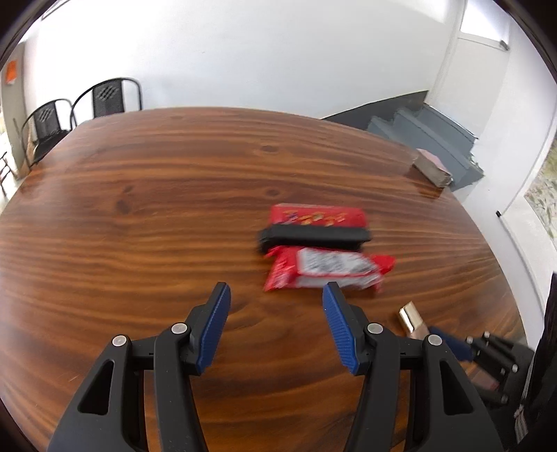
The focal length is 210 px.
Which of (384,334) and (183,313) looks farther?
(183,313)

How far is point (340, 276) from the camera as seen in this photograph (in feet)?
0.502

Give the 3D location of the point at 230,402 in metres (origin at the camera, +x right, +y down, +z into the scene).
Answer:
(-0.028, 0.108, 0.102)

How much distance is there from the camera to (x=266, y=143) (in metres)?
0.326

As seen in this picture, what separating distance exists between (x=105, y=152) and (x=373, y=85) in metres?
1.826

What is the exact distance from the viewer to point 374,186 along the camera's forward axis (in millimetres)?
305

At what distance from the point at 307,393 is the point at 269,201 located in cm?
18.7

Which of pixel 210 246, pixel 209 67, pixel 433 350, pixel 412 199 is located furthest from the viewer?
pixel 209 67

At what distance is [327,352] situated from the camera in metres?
0.135

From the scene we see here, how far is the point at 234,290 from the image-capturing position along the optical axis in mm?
157

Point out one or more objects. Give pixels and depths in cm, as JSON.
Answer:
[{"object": "pinkish book-like block", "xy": [432, 167], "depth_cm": 38.9}, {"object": "black bar", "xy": [313, 236], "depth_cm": 17.2}]

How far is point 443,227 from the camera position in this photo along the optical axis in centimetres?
28.1

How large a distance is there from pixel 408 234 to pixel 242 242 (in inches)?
8.46

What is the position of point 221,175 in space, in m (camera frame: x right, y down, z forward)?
(-0.064, -0.069, 0.249)

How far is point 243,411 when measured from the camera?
99 mm

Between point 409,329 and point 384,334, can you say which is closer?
point 384,334

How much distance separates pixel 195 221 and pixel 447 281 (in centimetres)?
30.5

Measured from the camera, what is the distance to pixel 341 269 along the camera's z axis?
155 mm
